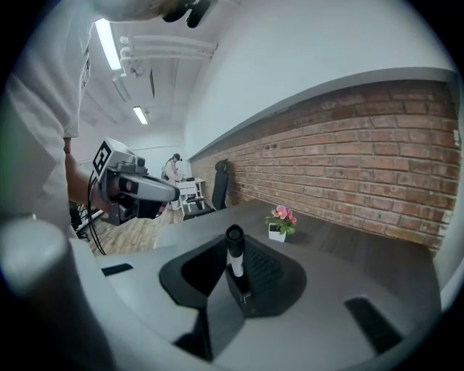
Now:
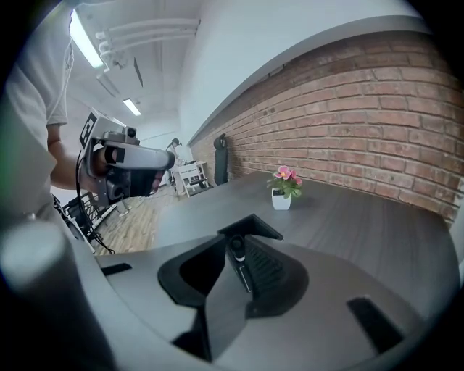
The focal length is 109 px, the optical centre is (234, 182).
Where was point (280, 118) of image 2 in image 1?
[281, 154]
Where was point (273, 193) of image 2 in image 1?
[270, 228]
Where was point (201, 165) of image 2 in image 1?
[200, 183]
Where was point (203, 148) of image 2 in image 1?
[203, 167]
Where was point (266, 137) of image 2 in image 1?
[266, 169]
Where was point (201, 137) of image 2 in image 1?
[203, 156]
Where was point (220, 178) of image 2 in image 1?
[217, 201]
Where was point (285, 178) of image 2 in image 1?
[282, 218]
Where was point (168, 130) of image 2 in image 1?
[171, 143]
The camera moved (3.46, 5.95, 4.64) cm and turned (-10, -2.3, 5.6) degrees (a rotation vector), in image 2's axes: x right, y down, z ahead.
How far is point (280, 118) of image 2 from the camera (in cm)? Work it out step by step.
In image 1: (281, 154)
Lens distortion: too large to triangulate
Depth ≈ 58.9 cm
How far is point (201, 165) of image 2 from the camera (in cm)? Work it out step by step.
In image 1: (200, 183)
Lens distortion: small
Without the rotation = (200, 183) rotated by (10, 2.3, -5.6) degrees = (204, 167)
Disparity in x = 204 − 201 = 3 px, too small to triangulate
Depth ≈ 259.6 cm
